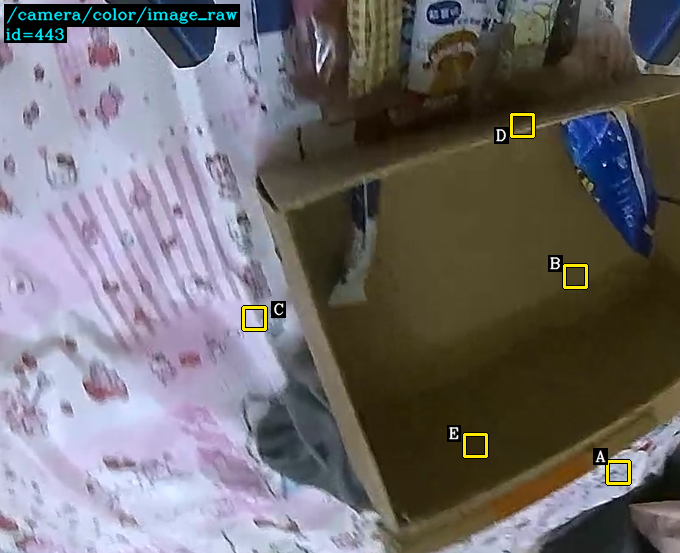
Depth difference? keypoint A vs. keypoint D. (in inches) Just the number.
21.4
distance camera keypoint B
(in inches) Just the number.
14.0
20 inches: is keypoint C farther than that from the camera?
No
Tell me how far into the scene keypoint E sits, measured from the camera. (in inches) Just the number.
11.6
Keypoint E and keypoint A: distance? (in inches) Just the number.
24.7
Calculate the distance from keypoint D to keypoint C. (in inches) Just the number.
7.9
